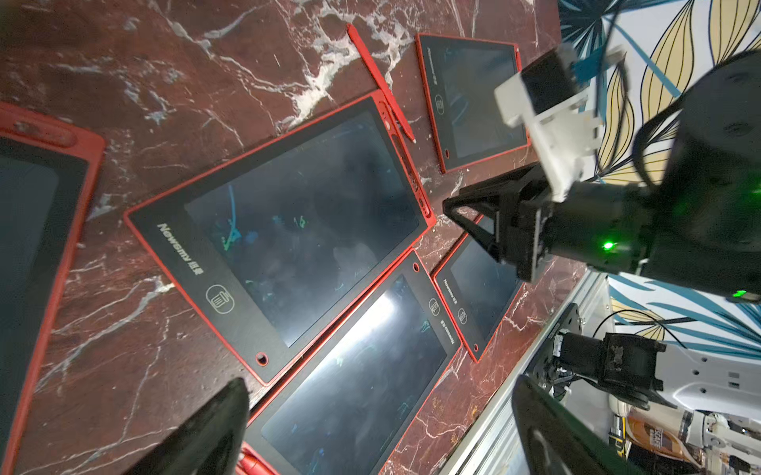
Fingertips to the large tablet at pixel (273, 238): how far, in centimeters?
14.4 centimeters.

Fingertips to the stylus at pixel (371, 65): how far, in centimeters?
26.0 centimeters.

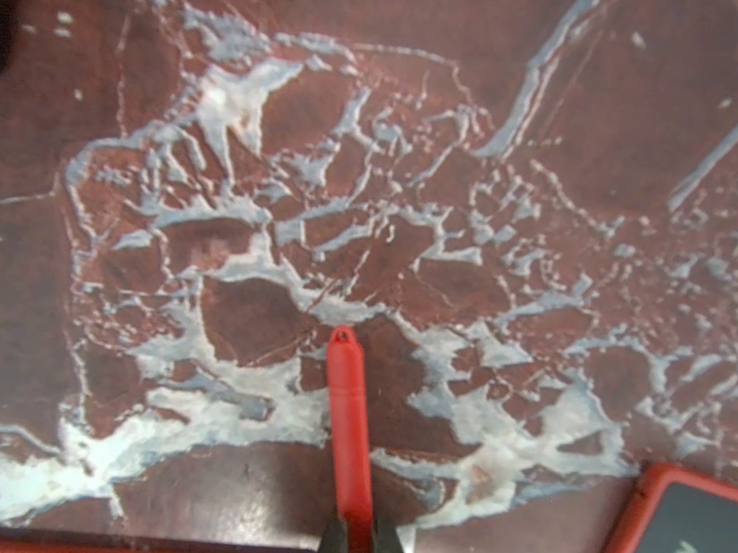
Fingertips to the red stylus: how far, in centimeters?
4.4 centimeters.

